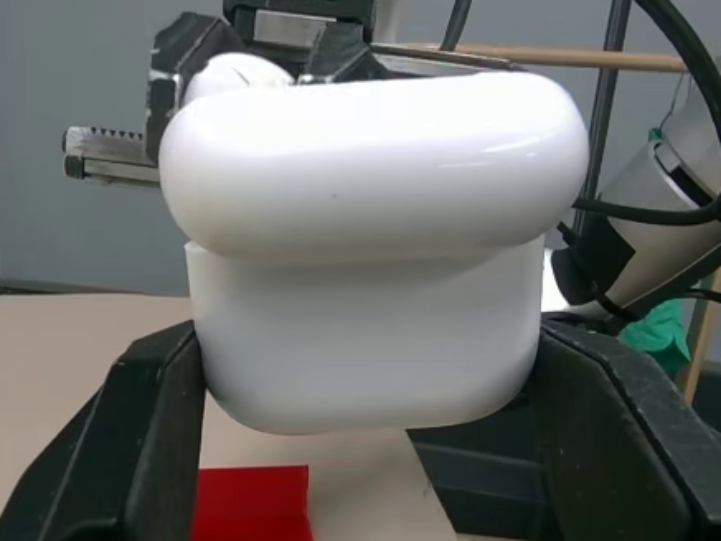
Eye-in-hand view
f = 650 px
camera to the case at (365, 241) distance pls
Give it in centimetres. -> About 7.7 cm from the camera.
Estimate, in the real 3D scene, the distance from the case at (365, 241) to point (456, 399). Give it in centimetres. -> Looks like 3.0 cm.
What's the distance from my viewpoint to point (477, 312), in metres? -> 0.090 m.
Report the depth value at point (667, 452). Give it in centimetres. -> Its depth is about 6.5 cm.
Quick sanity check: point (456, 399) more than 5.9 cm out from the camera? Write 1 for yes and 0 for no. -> 1
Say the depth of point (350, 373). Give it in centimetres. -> Estimated at 9.1 cm.
